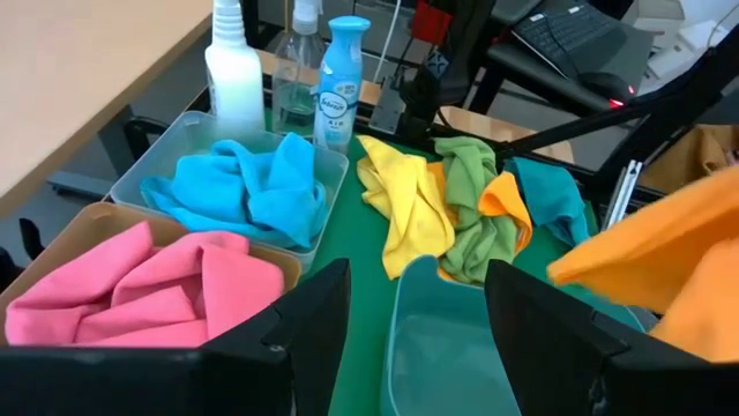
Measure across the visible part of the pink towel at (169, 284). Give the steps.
Actual size ~ 23.0 cm
Edges: (35, 284), (283, 284)
Apparent size = 283 - 35 = 248 px
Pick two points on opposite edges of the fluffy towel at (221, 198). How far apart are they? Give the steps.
Actual size ~ 21.3 cm
Edges: (150, 206), (322, 188)
Apparent size = sqrt((322 - 150)**2 + (206 - 188)**2) = 173 px
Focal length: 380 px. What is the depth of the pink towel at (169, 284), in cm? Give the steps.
Depth = focal length * actual size / apparent size = 380 * 23.0 / 248 = 35.2 cm
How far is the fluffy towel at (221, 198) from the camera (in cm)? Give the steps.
Depth = focal length * actual size / apparent size = 380 * 21.3 / 173 = 46.8 cm
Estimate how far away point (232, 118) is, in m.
0.567
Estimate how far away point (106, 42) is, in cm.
69.5
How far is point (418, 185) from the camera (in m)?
0.564
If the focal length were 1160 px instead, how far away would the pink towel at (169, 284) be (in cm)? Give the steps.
Depth = focal length * actual size / apparent size = 1160 * 23.0 / 248 = 107.6 cm
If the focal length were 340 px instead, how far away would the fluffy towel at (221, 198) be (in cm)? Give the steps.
Depth = focal length * actual size / apparent size = 340 * 21.3 / 173 = 41.9 cm
